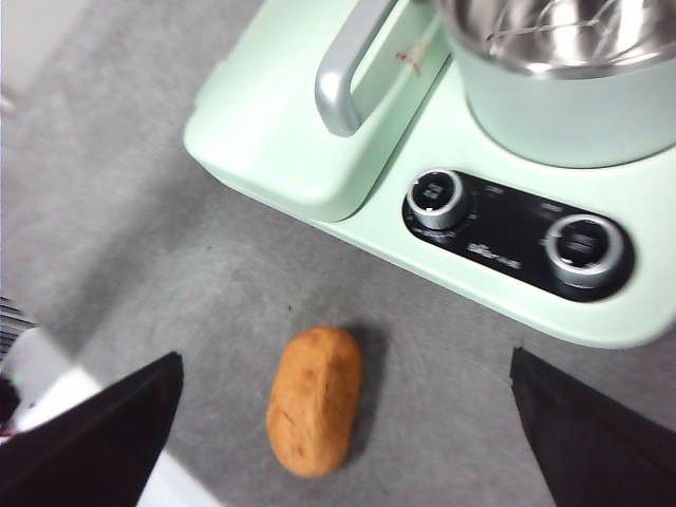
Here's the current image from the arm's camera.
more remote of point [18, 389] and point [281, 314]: Point [18, 389].
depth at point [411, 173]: 0.316 metres.
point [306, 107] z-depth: 0.332 metres.
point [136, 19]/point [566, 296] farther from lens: Point [136, 19].
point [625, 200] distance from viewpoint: 0.257 metres.
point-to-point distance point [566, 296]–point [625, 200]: 0.062 metres.
